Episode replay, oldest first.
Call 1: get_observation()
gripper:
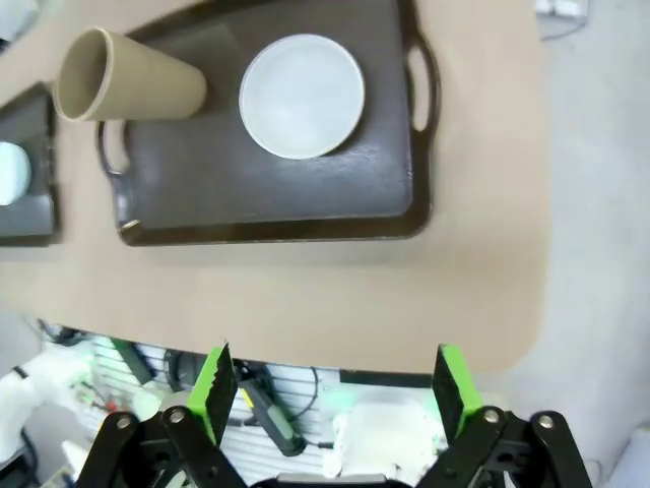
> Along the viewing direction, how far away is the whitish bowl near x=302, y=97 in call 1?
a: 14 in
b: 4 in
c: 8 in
a
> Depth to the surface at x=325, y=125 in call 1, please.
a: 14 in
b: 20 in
a
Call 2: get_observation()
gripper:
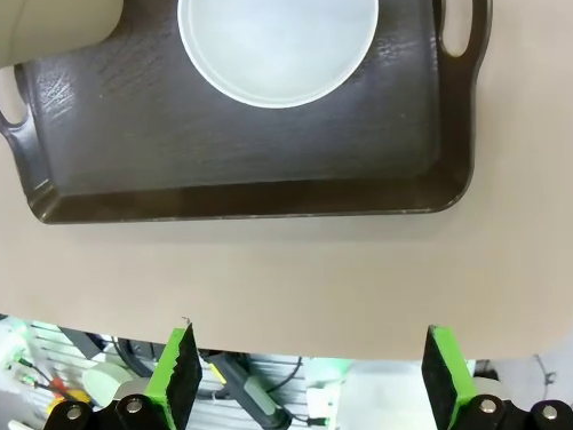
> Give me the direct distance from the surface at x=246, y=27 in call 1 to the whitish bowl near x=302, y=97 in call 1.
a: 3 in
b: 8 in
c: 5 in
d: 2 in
c
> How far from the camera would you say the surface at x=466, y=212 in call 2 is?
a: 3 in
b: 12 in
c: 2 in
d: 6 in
b
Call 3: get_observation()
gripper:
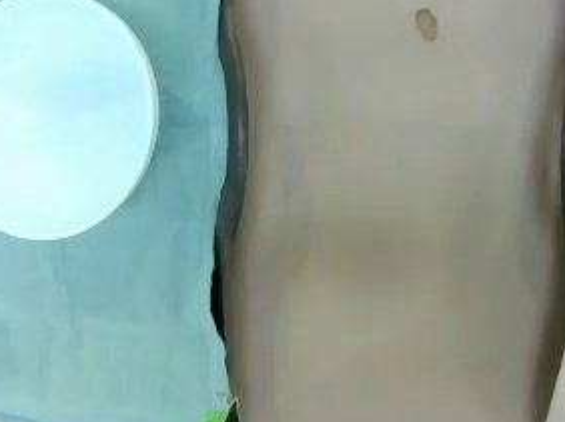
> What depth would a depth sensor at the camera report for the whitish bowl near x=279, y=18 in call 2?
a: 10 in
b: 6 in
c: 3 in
a
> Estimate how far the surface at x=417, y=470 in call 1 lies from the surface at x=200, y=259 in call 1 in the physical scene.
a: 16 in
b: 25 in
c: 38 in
a
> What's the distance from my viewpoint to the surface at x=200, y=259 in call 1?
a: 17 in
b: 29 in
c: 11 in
a
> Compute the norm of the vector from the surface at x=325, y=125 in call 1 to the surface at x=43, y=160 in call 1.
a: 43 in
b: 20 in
b
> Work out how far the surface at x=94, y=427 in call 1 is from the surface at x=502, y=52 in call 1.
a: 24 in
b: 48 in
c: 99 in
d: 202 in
b
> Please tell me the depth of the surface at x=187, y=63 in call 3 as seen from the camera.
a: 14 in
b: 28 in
a
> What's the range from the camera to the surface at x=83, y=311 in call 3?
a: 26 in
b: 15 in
b
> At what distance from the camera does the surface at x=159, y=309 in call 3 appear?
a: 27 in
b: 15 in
b
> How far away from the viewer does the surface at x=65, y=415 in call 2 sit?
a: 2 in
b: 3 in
b
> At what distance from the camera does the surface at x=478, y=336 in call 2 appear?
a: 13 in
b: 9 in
a
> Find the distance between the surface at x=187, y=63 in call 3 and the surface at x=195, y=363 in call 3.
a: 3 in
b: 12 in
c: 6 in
c
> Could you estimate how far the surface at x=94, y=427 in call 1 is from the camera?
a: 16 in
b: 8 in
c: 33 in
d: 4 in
c
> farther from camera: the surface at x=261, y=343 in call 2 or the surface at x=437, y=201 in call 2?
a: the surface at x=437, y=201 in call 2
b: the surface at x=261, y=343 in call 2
b
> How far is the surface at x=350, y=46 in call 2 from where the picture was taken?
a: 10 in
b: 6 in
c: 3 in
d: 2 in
a
